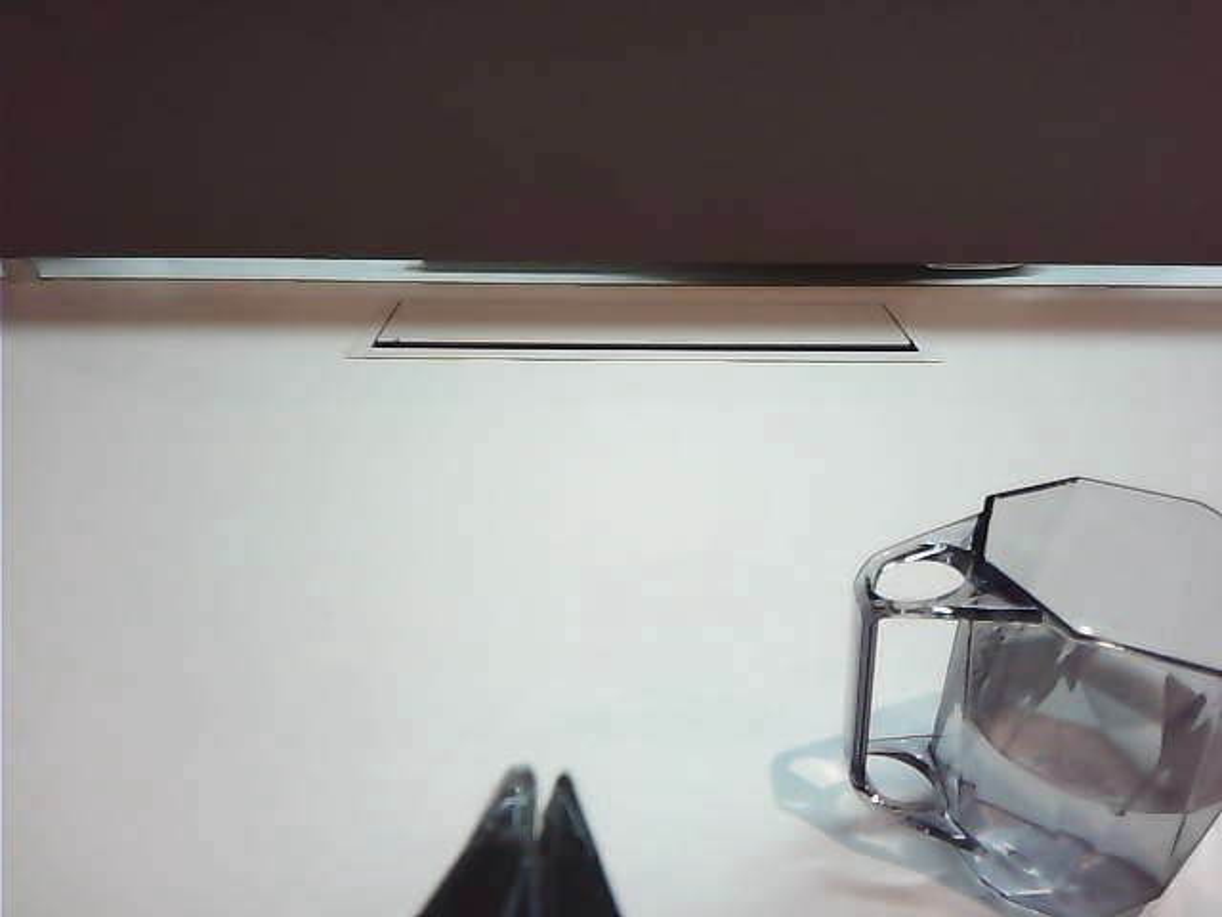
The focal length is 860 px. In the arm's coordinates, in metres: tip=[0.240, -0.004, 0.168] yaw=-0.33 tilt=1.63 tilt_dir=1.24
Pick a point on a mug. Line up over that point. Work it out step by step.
Mug: pixel (1066, 759)
Where the gripper would land: below the image
Offset right in the image ≈ 0.117 m
Offset up in the image ≈ 0.095 m
Image right, in the arm's axes = (cos(yaw), sin(yaw)) = (cos(-0.33), sin(-0.33)) = (0.946, -0.324)
Image up, in the arm's axes = (-sin(yaw), cos(yaw)) = (0.324, 0.946)
Move = offset right × image right + offset up × image up = 0.117 × (0.946, -0.324) + 0.095 × (0.324, 0.946) = (0.141, 0.052) m
Goal = tip + move = (0.240, -0.004) + (0.141, 0.052) = (0.381, 0.048) m
Length of the move = √(0.141² + 0.052²) = 0.150 m
Already lined up (within 0.02 m)? 0.150 ≥ 0.02, so no
